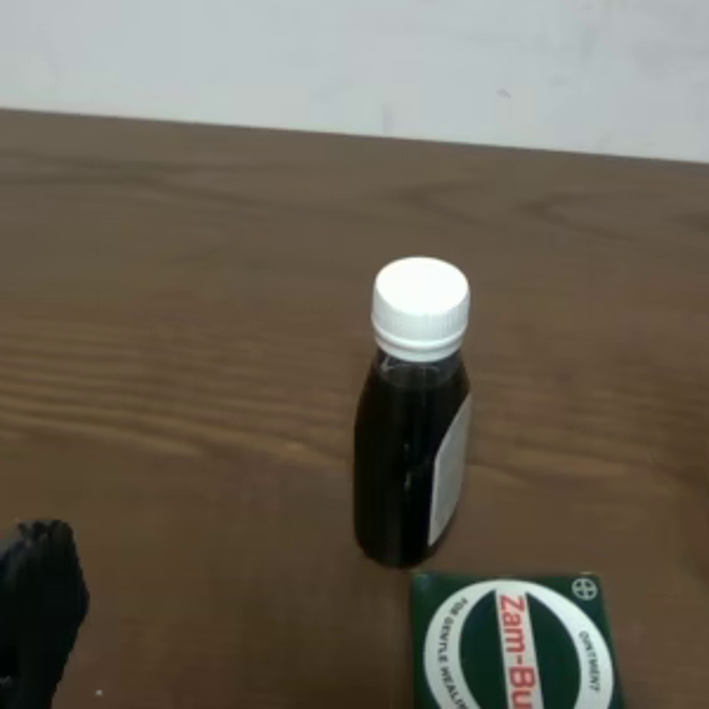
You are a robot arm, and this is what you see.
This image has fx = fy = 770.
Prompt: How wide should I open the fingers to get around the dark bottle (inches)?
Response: That'd be about 1.4 inches.

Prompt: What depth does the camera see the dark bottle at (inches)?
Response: Roughly 9.6 inches.

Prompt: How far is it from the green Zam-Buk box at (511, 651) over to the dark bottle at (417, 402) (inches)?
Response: That's roughly 3.1 inches.

